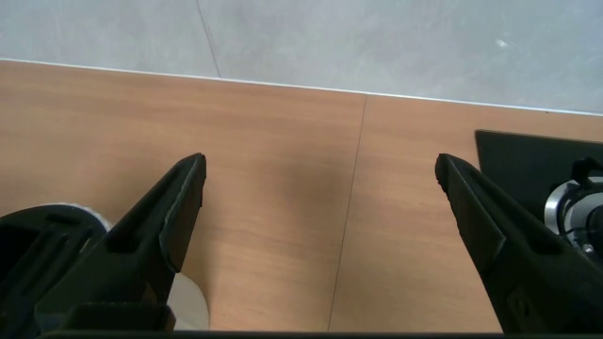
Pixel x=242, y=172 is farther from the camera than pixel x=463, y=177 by 40.8cm.
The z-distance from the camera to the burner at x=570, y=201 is 39.9cm.
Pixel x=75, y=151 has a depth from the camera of 58.2cm.
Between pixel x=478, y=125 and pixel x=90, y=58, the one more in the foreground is pixel x=478, y=125.
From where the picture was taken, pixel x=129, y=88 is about 68.0cm away.
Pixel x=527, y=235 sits 8.4cm from the camera.
